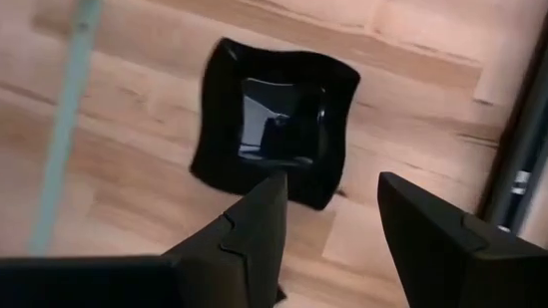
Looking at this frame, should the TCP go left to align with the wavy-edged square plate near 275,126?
Yes.
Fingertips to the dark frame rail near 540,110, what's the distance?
Around 0.157 m, I'd say.
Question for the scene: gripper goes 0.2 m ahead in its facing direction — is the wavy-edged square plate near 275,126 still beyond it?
No.
